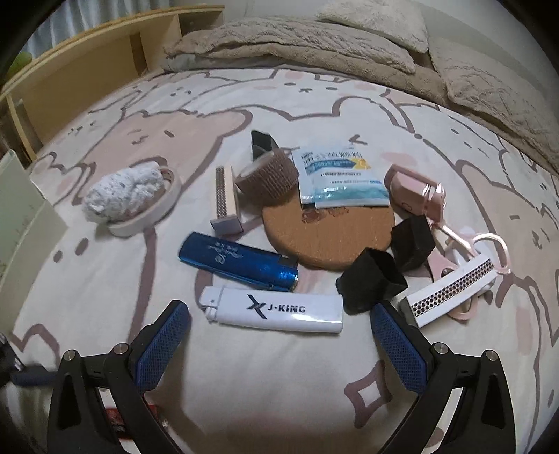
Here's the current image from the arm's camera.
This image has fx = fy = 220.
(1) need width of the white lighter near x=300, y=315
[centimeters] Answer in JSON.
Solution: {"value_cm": 2.0}
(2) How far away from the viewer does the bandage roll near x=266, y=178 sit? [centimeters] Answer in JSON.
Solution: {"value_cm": 13.9}
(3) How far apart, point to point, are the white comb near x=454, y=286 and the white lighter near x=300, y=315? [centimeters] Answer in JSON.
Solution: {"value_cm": 8.7}
